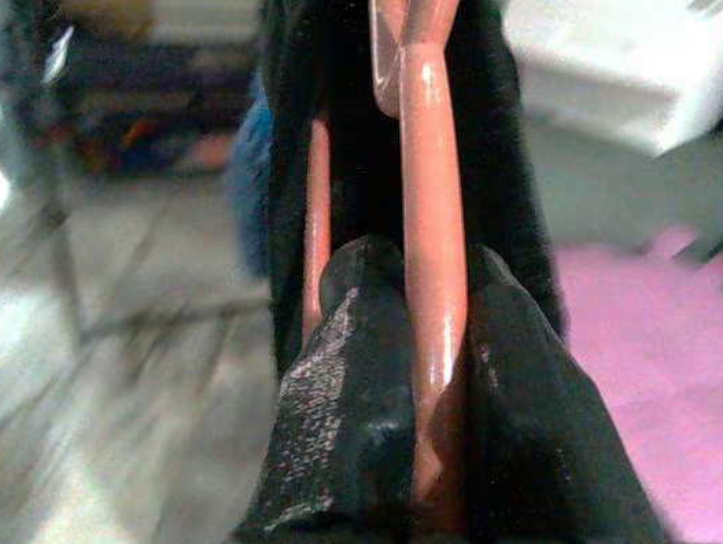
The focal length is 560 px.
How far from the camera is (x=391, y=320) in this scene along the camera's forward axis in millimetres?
70

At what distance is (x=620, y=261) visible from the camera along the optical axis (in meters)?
0.790

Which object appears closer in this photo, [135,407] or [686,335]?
[686,335]

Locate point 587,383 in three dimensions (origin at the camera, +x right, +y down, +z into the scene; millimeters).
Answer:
(25, 12, 62)

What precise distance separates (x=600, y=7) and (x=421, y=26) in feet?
2.955

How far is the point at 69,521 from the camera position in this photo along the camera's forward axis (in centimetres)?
84.6

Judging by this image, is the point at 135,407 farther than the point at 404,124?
Yes

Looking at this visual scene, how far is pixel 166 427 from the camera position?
38.49 inches

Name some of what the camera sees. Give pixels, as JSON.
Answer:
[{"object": "pink hanger", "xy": [431, 194]}]

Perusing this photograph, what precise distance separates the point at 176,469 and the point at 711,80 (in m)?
1.021

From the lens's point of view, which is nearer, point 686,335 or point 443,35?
point 443,35

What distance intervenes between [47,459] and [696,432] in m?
0.931

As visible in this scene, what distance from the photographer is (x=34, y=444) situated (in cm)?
93.9

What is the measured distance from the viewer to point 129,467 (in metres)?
0.915

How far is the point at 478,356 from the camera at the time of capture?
0.065 m

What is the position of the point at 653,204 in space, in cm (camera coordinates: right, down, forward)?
(44.9, -10.5, 84.0)

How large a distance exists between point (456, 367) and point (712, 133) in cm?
114.0

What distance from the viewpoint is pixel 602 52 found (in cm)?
83.1
